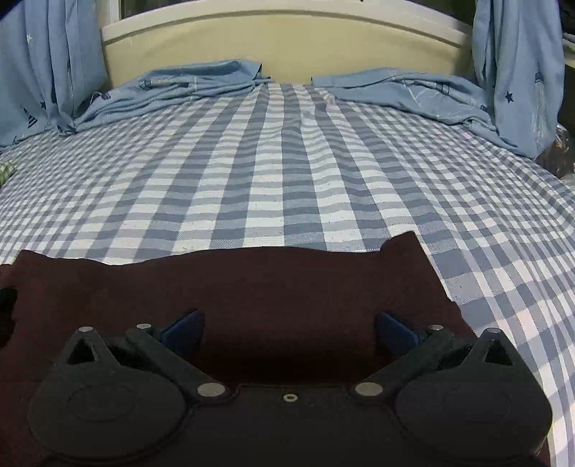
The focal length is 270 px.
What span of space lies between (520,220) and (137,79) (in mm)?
920

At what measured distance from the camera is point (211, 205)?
0.824 ft

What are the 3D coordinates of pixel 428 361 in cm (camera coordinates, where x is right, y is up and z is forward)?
(4.0, -3.3, 6.6)

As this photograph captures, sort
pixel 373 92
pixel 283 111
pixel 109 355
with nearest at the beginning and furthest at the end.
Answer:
1. pixel 109 355
2. pixel 283 111
3. pixel 373 92

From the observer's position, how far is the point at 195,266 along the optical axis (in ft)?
0.548

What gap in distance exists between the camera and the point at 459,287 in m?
0.182

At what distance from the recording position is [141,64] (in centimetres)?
57.6

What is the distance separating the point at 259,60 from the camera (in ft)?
2.092

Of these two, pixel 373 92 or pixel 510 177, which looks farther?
pixel 373 92

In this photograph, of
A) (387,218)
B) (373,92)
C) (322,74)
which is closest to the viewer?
(387,218)

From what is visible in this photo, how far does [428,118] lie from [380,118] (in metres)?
0.157

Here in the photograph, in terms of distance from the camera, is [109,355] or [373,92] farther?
[373,92]

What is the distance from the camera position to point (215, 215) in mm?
240

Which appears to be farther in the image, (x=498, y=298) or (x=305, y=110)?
(x=305, y=110)

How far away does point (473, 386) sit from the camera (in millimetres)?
48

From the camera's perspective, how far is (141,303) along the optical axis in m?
0.147

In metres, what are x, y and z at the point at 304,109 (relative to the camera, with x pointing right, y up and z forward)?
(0.026, 0.271, 0.477)

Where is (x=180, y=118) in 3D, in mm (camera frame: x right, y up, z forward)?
(-222, 259, 461)

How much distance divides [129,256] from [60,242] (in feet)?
0.367

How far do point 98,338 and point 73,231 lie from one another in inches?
9.25

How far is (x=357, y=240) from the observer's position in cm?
21.8

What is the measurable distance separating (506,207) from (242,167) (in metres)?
0.352

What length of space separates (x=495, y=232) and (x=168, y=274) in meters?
0.310
